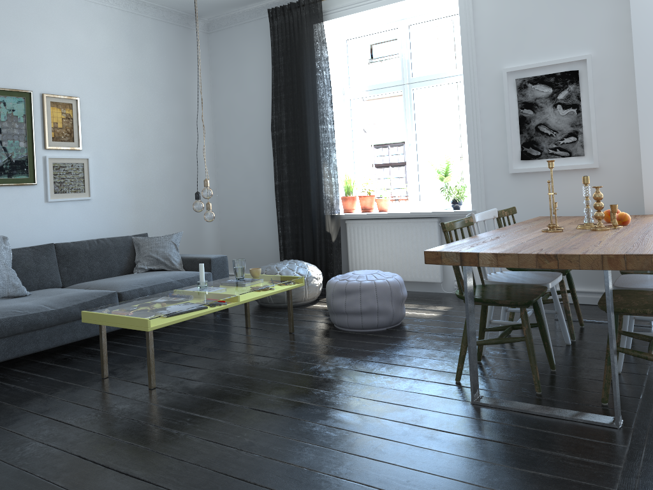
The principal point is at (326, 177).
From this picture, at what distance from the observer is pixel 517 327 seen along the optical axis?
9.94 ft

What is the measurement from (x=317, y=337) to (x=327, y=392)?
1.08 m

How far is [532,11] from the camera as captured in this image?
465 centimetres

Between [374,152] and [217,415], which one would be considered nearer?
[217,415]

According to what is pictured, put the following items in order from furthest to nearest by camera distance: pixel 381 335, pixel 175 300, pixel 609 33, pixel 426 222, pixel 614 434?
pixel 175 300 → pixel 426 222 → pixel 609 33 → pixel 381 335 → pixel 614 434

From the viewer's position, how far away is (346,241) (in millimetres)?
5834

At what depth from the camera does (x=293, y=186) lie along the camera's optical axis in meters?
5.89

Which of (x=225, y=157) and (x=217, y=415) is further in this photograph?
(x=225, y=157)

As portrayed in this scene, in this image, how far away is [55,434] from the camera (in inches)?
99.4

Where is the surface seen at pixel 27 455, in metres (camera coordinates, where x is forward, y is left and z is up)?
(2.34, 1.25, -1.15)

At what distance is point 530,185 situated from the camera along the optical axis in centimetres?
468

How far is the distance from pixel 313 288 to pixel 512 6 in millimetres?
2995

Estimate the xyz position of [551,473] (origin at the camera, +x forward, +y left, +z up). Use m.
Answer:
(1.95, -0.78, -1.02)

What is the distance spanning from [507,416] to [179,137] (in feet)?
15.7

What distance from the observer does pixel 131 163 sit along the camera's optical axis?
18.8ft

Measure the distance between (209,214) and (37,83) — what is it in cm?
243

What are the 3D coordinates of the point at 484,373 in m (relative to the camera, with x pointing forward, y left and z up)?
(2.99, -0.84, -1.04)

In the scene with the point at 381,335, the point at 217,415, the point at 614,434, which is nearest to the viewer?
the point at 614,434

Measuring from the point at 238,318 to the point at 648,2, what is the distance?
3.95 m

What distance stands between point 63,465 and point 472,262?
187 centimetres

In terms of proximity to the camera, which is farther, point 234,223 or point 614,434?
point 234,223

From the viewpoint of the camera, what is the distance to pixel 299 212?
19.2 feet

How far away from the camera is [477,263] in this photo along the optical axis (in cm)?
247
